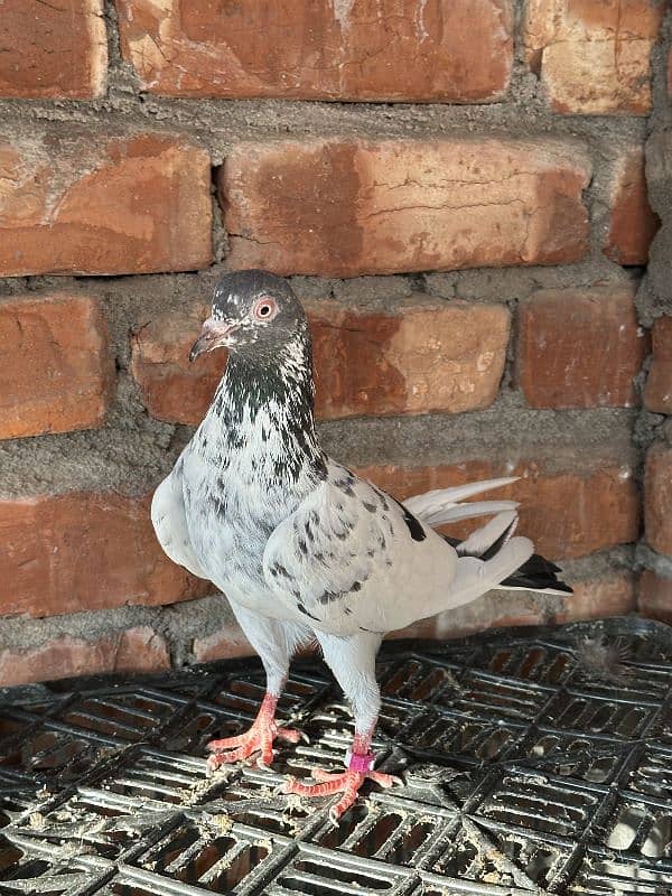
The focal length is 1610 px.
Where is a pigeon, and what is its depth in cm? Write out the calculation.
Location: (313, 530)
Edges: (214, 292), (393, 781)
Apparent span = sqrt((393 - 214)**2 + (781 - 292)**2) = 521 px
Real span ~ 30.0 cm
Depth = focal length * real span / apparent span = 1610 * 30.0 / 521 = 92.7 cm
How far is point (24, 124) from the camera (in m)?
0.958
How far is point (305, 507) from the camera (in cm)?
91.4
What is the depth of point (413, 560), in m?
0.944
